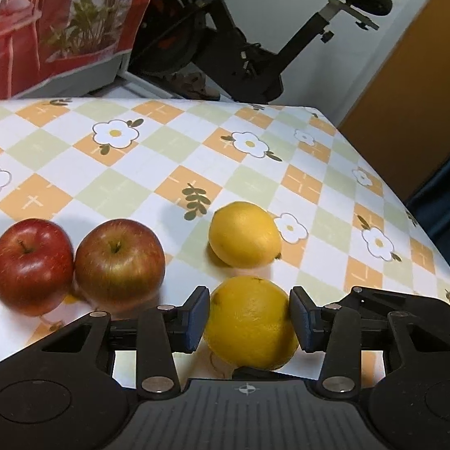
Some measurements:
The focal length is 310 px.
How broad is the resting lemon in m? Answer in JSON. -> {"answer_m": 0.06}
